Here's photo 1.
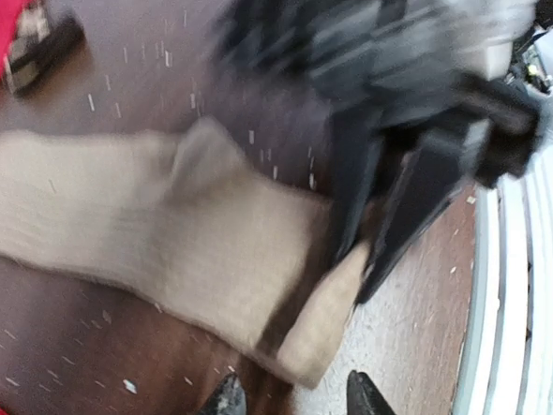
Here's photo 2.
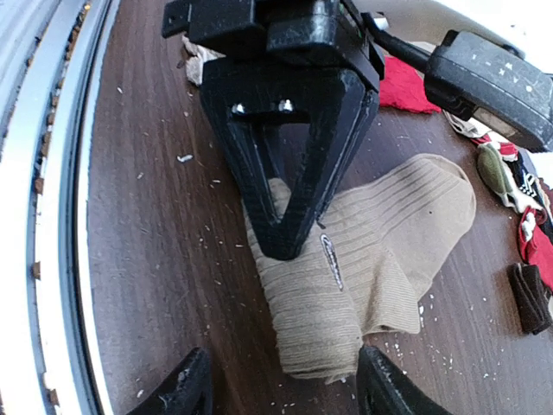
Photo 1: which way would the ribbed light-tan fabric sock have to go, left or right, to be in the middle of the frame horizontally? right
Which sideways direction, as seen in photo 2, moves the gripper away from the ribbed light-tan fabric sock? left
